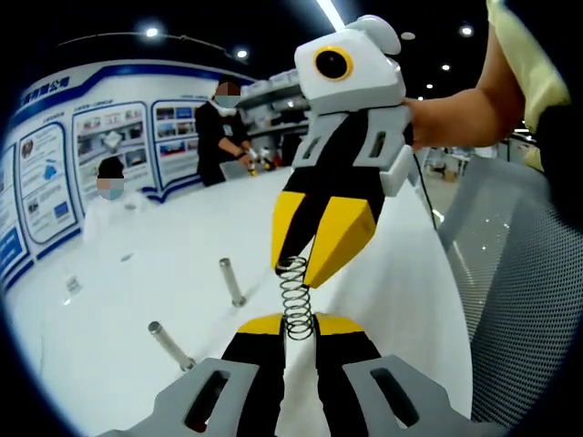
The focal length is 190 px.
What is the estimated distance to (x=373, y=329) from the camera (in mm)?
148

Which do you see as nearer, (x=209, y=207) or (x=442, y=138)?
(x=442, y=138)

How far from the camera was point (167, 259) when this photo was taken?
31.1 cm

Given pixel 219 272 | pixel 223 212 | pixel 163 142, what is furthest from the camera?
pixel 163 142

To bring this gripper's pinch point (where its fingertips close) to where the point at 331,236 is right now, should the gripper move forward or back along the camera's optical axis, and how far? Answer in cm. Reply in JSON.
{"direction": "back", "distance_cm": 2.7}

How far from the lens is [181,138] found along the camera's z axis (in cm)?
196.2

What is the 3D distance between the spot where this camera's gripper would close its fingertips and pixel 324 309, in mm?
79

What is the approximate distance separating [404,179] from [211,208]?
2.122 feet

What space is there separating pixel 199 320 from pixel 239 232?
0.782 feet

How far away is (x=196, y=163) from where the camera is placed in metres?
2.252

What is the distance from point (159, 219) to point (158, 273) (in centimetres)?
44.0

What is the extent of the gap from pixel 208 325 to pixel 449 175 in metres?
5.224

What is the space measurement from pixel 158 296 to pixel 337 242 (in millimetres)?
264

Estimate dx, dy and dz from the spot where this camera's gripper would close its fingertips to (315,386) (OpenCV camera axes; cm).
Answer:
(1.1, 6.3, -1.0)

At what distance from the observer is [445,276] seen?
0.185 meters

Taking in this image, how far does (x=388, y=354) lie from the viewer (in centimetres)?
11.9

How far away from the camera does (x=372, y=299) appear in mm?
184

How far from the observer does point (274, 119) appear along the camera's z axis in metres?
2.405

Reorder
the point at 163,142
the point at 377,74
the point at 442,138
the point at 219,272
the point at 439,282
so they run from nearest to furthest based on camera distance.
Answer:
the point at 377,74
the point at 442,138
the point at 439,282
the point at 219,272
the point at 163,142

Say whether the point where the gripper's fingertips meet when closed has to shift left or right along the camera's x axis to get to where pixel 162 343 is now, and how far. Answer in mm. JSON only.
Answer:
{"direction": "left", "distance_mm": 104}

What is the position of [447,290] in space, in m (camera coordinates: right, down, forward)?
(0.177, 0.078, 0.163)

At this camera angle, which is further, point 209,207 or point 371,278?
point 209,207

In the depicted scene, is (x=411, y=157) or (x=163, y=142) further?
(x=163, y=142)

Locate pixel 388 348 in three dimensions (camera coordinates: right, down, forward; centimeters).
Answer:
(7.9, 10.6, 12.5)

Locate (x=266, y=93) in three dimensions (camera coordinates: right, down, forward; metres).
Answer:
(-0.392, -1.753, 2.153)

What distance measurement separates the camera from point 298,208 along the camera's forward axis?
10.8 cm

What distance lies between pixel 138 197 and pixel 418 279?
151.1cm
